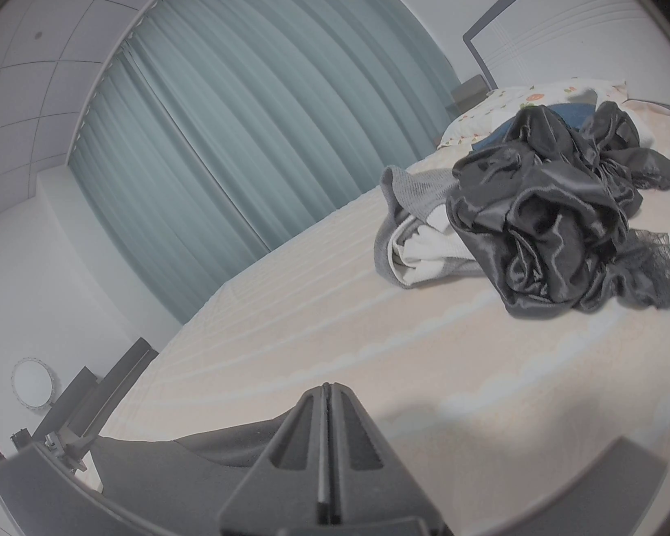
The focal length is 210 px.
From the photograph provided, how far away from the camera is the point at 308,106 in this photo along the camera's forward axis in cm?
107.9

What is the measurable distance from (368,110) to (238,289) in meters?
1.206

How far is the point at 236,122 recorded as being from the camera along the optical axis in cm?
112.8

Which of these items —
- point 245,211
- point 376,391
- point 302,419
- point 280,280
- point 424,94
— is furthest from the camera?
point 245,211

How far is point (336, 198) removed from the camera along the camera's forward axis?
1.321 metres

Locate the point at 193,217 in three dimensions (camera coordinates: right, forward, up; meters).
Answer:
(-1.103, 1.430, 0.411)

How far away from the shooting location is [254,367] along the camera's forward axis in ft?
0.883

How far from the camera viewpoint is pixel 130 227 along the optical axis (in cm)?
148.6

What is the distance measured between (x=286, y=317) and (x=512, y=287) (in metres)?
0.316

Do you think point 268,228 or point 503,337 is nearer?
point 503,337

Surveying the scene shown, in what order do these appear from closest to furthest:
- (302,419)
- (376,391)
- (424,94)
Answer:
(302,419)
(376,391)
(424,94)

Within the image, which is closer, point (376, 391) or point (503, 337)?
point (503, 337)

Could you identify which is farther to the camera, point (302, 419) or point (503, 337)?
point (503, 337)

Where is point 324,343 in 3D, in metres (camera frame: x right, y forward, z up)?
(-0.012, 0.234, -0.087)

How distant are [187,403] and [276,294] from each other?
0.296 meters

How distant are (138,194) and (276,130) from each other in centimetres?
136.1

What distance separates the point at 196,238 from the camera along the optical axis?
4.962ft

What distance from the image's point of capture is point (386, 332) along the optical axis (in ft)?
0.640

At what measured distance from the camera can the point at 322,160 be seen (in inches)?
48.25

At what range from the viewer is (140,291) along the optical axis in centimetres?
173.9

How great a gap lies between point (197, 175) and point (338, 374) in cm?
167.2

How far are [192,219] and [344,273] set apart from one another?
63.64 inches

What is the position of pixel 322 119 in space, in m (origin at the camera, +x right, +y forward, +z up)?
(-0.065, 1.114, 0.885)
